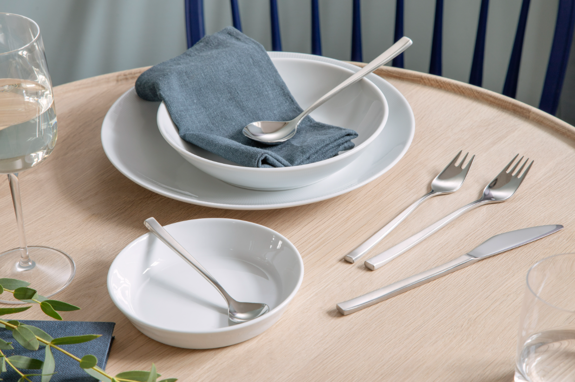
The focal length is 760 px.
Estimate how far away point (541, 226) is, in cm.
60.2
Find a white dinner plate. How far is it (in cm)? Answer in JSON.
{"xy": [205, 190], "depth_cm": 63.8}
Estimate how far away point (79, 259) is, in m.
0.58
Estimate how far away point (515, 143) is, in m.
0.71
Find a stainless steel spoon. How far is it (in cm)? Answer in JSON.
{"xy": [291, 126], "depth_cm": 70.0}
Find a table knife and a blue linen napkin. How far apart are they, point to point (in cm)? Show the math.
Table knife: pixel (450, 265), depth ≈ 57.0 cm
Blue linen napkin: pixel (237, 103), depth ≈ 71.0 cm
Difference in the image plane ≈ 21.9 cm
Depth difference = 71.0 - 57.0 = 14.0 cm
Distance = sqrt(difference in the image plane^2 + depth difference^2) = sqrt(21.9^2 + 14.0^2) = 26.0 cm
